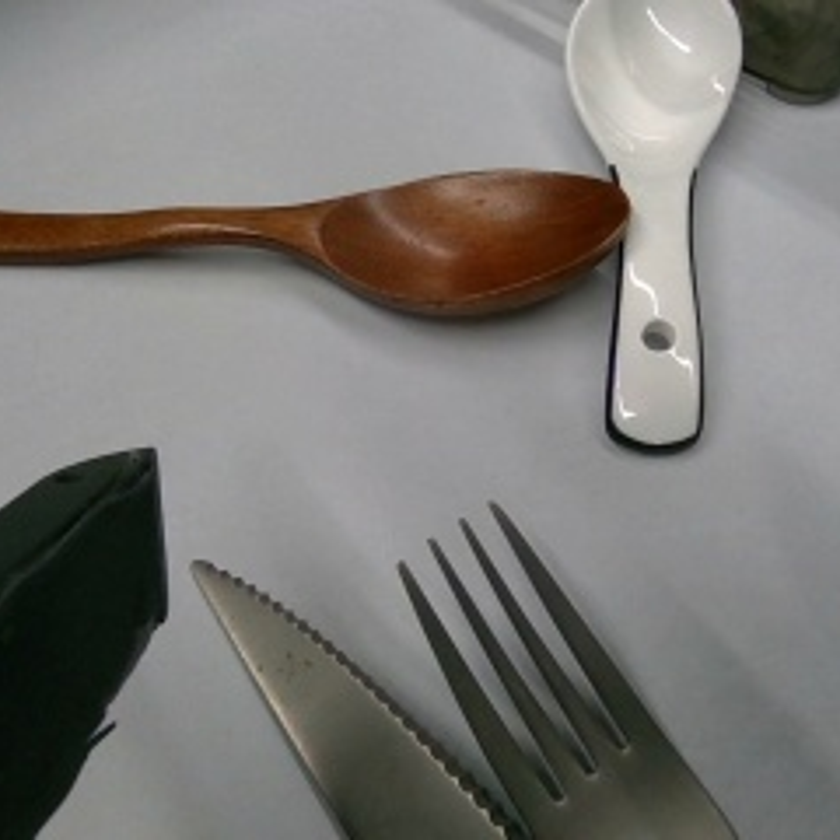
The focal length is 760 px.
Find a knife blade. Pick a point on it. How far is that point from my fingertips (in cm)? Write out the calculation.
Where the fingertips would meet: pixel (496, 464), depth ~ 11.2 cm
Knife blade: pixel (397, 796), depth ~ 10.7 cm
Ahead = object depth - fingertip depth = 10.7 - 11.2 = -0.5 cm
Right of the fingertips ~ -1.4 cm
Down from the fingertips ~ 4.6 cm
Total distance = sqrt(ahead**2 + right**2 + down**2) = sqrt((-0.5)**2 + (-1.4)**2 + 4.6**2) = 4.8 cm
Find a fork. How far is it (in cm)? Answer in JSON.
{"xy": [610, 789], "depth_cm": 10.6}
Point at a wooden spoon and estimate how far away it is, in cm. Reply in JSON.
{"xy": [470, 243], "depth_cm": 15.6}
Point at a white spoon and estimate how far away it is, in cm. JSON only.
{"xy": [652, 47], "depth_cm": 19.0}
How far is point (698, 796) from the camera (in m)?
0.10
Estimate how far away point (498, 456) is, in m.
0.14
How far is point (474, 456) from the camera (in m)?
0.14
